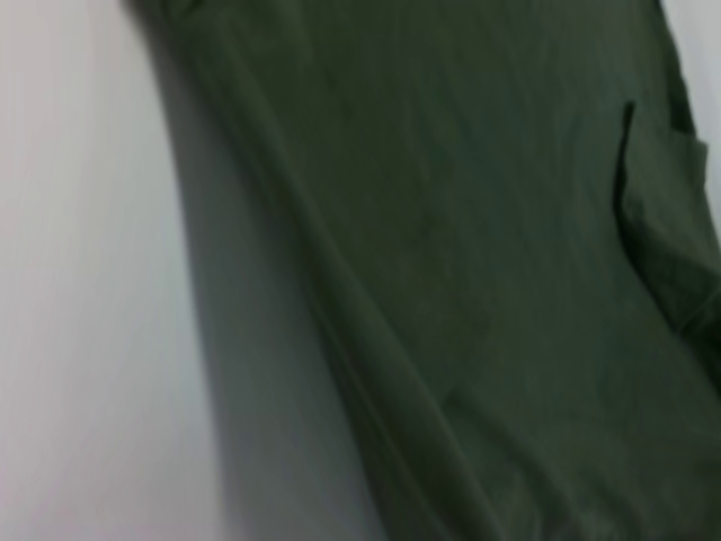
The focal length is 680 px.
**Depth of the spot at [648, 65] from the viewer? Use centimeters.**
About 56.3 cm

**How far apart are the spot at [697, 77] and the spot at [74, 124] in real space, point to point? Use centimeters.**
About 63.5 cm

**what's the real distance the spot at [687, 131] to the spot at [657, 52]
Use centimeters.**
About 7.3 cm

